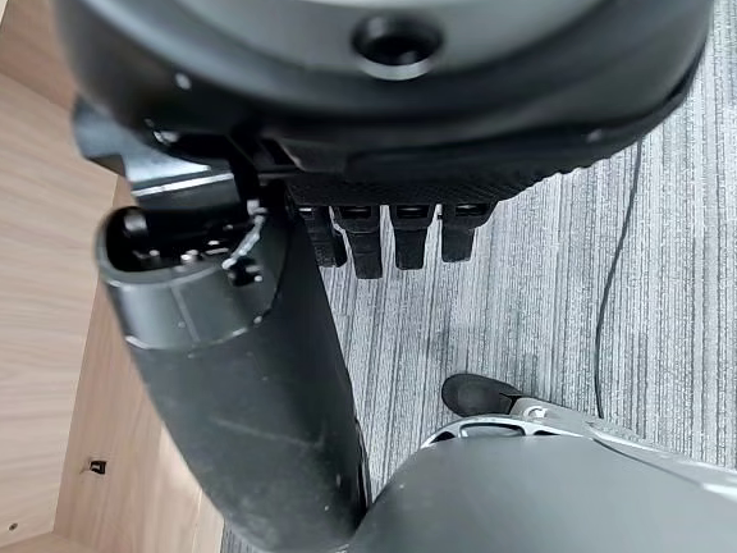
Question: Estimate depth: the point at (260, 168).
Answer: ~6.4 centimeters

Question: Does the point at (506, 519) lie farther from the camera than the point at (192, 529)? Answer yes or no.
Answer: no

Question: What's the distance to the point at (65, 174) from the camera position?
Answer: ~67.8 centimeters

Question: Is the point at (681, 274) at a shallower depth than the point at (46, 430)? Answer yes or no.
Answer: yes

